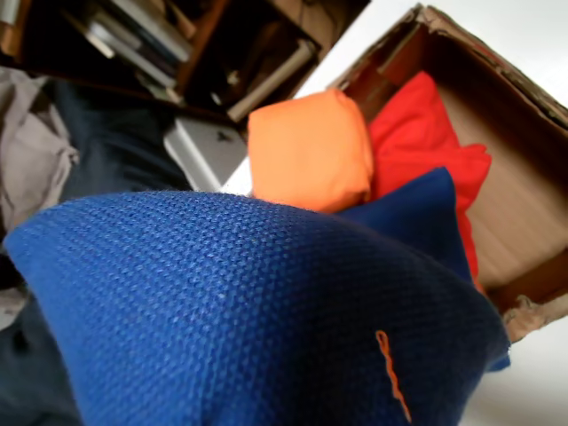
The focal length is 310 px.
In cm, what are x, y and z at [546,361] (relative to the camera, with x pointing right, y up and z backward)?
(18.2, -10.0, -20.8)

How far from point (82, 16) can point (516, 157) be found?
641 millimetres

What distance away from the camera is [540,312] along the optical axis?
5.12 inches

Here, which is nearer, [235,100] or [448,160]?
[448,160]

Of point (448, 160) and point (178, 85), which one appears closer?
point (448, 160)

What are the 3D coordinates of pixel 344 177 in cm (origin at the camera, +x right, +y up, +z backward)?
(3.0, 1.9, -14.6)

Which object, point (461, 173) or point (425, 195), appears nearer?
point (425, 195)

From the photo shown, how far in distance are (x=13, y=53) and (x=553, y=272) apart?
0.622 meters

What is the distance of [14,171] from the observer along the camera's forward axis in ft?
2.161

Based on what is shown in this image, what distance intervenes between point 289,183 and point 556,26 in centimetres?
18.8

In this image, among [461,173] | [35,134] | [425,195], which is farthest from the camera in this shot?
[35,134]

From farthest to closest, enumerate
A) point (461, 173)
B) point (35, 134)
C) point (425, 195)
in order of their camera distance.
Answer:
1. point (35, 134)
2. point (461, 173)
3. point (425, 195)

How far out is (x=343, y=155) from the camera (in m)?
0.146

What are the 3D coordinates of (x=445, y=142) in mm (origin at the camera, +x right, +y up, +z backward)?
(96, 44, -183)

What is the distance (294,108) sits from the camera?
160 millimetres

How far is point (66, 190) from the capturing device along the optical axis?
0.718 m

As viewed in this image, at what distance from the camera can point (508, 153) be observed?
0.177 m

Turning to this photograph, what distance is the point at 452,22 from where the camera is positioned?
0.445 feet

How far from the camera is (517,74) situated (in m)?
0.127

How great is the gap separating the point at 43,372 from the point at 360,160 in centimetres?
54.5

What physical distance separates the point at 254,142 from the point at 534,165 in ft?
0.512

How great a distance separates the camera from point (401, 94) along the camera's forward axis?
18.2 centimetres

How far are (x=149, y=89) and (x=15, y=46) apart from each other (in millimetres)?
265
